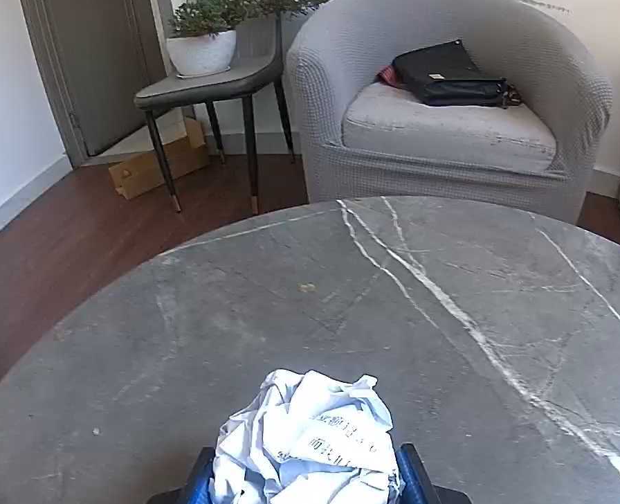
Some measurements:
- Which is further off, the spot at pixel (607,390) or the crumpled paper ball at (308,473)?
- the spot at pixel (607,390)
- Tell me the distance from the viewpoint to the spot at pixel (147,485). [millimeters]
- approx. 132 millimeters
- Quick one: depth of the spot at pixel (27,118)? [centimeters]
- approx. 173.9 centimeters
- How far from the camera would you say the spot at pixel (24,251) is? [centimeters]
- approx. 140.7 centimeters
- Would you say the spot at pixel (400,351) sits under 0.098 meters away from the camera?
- no
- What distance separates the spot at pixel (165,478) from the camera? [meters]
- approx. 0.135 meters
